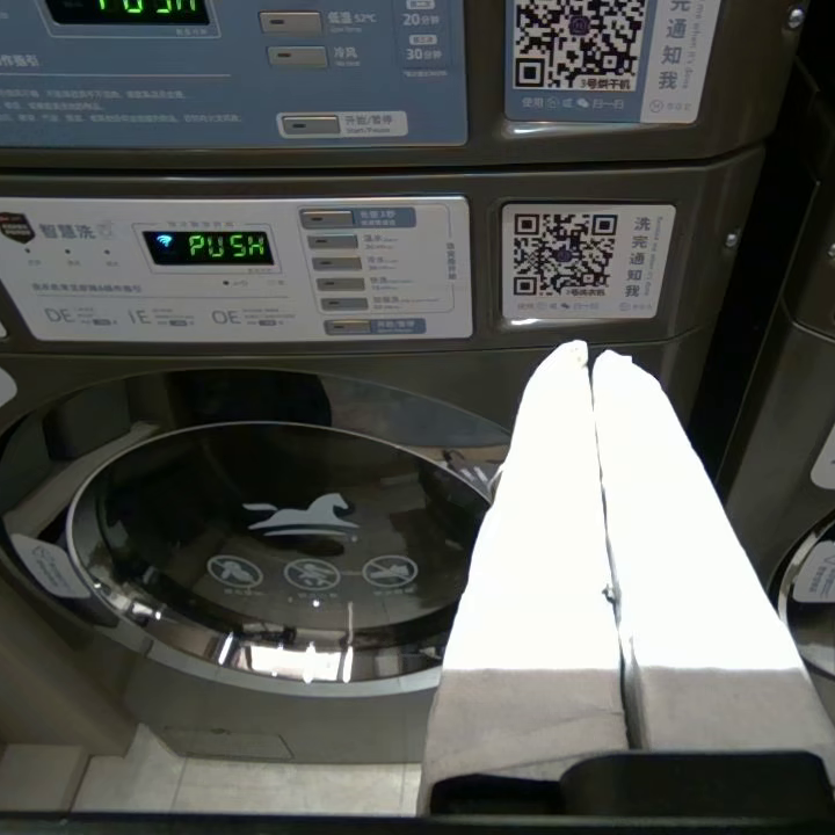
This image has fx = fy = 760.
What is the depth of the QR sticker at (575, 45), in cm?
37.4
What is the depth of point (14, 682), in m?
0.955
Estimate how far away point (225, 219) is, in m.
0.427
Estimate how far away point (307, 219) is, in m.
0.428
